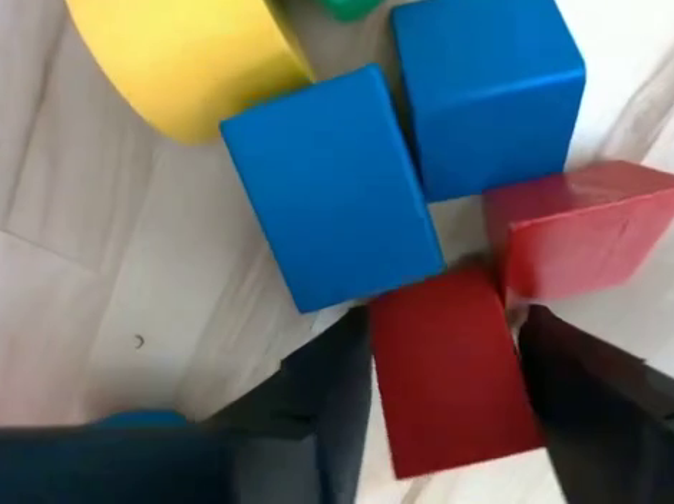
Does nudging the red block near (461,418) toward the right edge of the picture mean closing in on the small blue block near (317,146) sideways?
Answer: no
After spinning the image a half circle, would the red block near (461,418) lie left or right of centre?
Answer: left
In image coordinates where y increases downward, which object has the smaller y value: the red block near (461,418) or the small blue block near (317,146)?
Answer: the small blue block
